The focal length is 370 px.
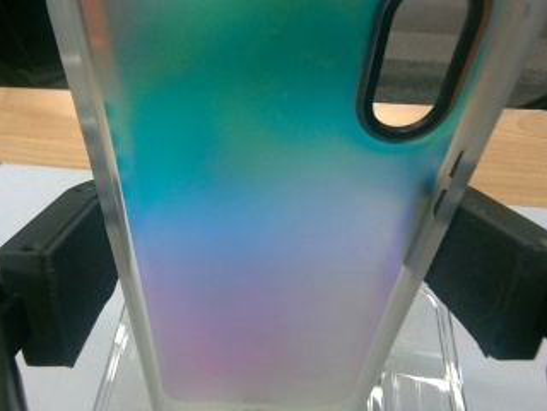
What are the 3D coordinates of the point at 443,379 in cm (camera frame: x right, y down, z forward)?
(7.4, 7.6, 17.0)

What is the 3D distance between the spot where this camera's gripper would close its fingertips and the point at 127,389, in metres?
0.117

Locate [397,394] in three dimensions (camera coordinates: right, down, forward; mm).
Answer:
(53, 82, 166)

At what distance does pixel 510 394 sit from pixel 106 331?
0.186 meters

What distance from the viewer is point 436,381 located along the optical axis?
0.555 feet

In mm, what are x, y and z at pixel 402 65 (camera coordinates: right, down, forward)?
(475, -519, 1427)

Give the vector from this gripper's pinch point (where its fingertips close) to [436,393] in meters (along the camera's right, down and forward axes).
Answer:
(0.072, 0.074, 0.054)

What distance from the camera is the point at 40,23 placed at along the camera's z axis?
1213 mm

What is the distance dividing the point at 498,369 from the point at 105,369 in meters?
0.180

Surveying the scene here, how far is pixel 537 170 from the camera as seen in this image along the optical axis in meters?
0.263

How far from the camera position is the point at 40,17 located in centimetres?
120.6

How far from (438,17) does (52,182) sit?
1.738m

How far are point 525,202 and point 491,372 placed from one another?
0.412 feet

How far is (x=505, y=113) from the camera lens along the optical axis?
0.292 m

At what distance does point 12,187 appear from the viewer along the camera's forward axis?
23.5cm

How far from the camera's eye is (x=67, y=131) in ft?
0.968

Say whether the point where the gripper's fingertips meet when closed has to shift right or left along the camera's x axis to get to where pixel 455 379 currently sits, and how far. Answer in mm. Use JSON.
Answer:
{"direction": "right", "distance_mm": 81}

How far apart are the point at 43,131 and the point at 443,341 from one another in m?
0.322

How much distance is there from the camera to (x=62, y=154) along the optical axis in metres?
0.280

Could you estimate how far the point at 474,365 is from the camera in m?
0.173
